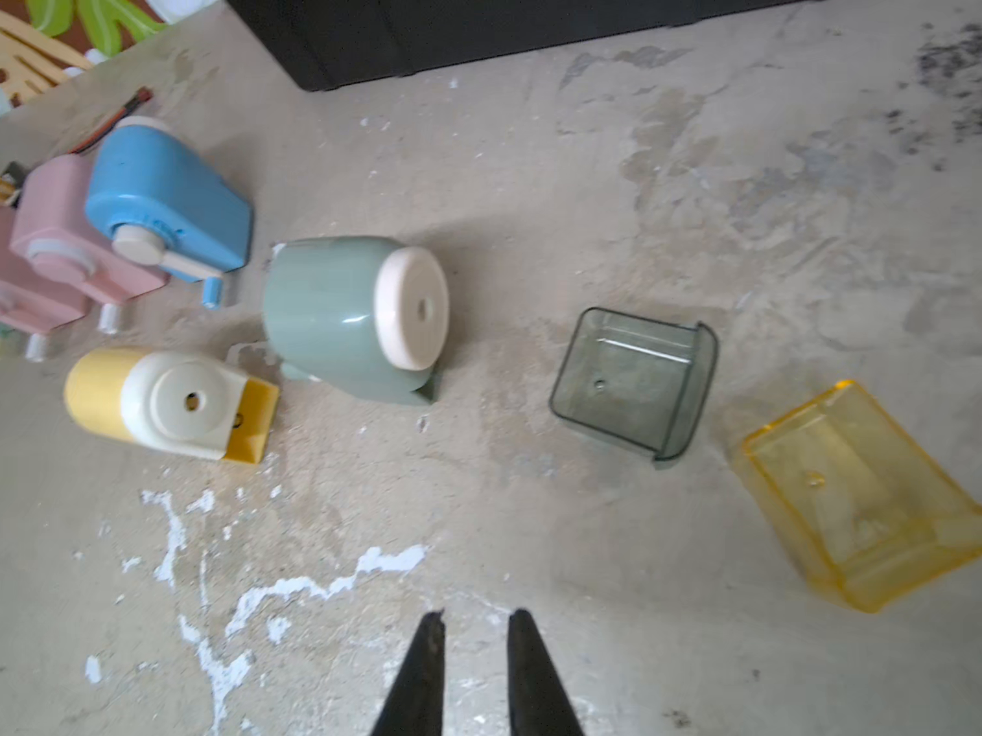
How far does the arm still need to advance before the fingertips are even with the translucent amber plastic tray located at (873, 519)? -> 6.5 cm ahead.
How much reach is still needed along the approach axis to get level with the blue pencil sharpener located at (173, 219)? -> Something like 22.2 cm.
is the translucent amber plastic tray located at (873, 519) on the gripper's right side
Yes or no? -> yes
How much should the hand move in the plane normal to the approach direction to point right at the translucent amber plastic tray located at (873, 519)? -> Move 15.1 cm to the right and 2.7 cm down.
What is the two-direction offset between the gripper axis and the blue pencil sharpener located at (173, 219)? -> The in-plane displacement from the gripper axis to the blue pencil sharpener located at (173, 219) amounts to 18.8 cm to the left and 5.4 cm up.
